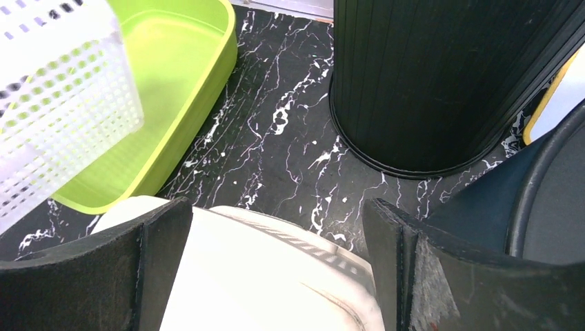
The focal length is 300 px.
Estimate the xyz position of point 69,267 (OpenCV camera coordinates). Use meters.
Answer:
(-0.049, 0.022, 0.065)

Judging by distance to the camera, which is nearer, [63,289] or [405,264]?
[63,289]

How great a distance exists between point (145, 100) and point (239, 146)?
183mm

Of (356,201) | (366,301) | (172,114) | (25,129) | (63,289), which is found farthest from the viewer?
(172,114)

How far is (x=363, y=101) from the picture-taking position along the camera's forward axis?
0.290m

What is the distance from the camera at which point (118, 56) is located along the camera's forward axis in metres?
0.306

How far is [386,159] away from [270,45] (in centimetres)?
26.5

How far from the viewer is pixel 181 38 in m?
0.506

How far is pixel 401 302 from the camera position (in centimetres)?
10.0

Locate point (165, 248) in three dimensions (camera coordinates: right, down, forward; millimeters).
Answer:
(-49, 31, 115)

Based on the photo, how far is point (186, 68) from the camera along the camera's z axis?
0.486m

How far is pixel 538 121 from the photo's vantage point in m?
0.326

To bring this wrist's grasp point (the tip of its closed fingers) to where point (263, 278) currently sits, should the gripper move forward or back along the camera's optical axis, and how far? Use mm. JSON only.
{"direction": "forward", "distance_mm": 44}

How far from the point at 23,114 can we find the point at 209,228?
0.207 meters

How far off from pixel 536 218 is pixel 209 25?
517mm

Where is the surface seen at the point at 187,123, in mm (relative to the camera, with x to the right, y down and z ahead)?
(-143, -61, 405)

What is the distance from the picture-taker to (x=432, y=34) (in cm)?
17.4

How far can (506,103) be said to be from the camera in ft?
0.773

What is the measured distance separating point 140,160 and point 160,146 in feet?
0.352

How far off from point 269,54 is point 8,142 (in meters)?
0.342

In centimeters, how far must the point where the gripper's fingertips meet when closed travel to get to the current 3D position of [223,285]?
8.7

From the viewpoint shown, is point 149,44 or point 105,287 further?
point 149,44

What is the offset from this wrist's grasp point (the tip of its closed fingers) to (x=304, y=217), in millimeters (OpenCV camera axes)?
(24, 47, 245)

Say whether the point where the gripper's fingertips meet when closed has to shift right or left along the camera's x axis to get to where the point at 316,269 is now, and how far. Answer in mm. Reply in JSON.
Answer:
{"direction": "right", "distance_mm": 24}

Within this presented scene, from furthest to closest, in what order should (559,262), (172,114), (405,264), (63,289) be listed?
(172,114) > (559,262) > (405,264) > (63,289)

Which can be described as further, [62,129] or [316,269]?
[62,129]

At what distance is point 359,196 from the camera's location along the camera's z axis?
1.270ft
